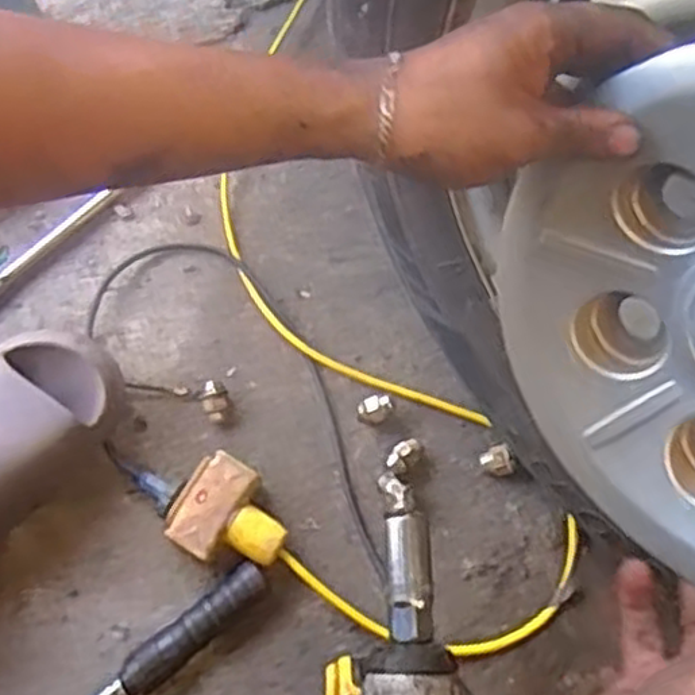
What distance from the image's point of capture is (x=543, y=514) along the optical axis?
757 millimetres

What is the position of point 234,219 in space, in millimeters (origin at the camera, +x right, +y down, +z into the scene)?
(-111, -129, 819)

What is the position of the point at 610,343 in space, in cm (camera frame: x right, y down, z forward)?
(13.2, -0.5, 43.4)

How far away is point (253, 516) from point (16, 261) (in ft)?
1.055

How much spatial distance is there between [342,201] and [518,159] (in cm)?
49.8

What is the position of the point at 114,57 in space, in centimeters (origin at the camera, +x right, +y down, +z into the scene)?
(-9.1, -11.3, 31.3)

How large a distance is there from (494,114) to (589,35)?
53 millimetres

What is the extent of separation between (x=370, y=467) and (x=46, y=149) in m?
0.488

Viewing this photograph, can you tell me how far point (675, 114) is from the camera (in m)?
0.347

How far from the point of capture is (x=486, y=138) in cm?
33.1

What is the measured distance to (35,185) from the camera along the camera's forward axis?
0.331 m

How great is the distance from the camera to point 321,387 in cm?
77.6

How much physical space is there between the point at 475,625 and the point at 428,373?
20.5 centimetres

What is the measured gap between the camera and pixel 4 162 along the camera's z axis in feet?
1.040

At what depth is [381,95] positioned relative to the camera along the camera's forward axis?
331 mm

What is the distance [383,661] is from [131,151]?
0.311m

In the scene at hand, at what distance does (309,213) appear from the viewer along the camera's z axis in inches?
32.63

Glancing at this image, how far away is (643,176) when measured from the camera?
394 millimetres
